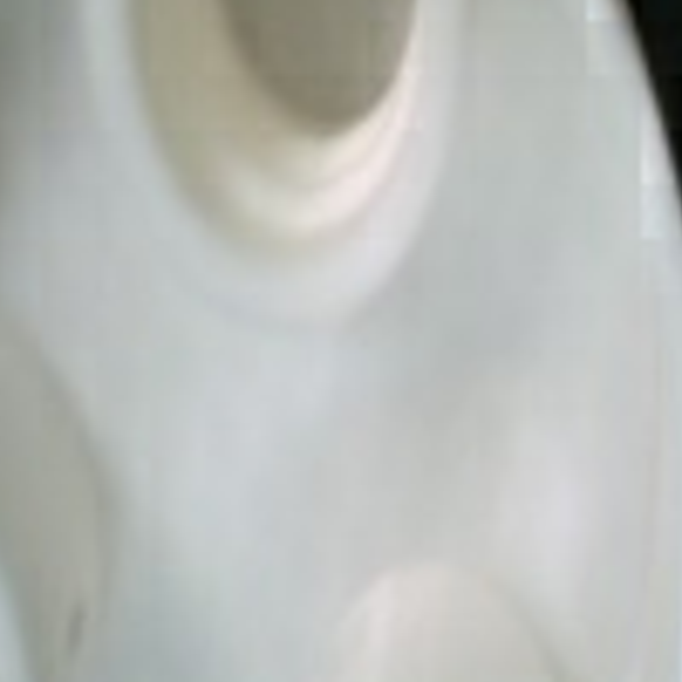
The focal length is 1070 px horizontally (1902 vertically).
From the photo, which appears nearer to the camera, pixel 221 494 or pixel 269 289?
pixel 269 289

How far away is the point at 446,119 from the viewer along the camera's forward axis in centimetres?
9.4

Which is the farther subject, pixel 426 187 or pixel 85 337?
pixel 85 337

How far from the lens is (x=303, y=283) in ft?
0.324

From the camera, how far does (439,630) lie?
118mm

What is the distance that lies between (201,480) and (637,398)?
0.050 m

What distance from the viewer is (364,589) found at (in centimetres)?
12.6

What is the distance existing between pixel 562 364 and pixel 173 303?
4.3 centimetres

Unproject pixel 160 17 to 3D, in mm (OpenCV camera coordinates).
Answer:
(-17, -17, 105)

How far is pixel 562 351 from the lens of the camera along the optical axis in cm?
11.6

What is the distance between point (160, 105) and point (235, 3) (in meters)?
0.023

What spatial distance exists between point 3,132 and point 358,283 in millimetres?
46

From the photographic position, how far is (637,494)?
0.116 metres

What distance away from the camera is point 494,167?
114mm

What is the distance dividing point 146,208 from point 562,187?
4.3 centimetres

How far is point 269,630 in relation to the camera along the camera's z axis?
5.07 inches

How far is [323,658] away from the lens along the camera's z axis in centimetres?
12.8

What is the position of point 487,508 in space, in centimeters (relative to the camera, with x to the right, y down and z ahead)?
(1.7, 1.1, 12.1)

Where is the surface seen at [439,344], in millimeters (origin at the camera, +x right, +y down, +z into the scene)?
(11, 0, 119)

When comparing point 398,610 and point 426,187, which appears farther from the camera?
point 398,610

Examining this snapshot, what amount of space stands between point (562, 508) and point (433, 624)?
1.6cm
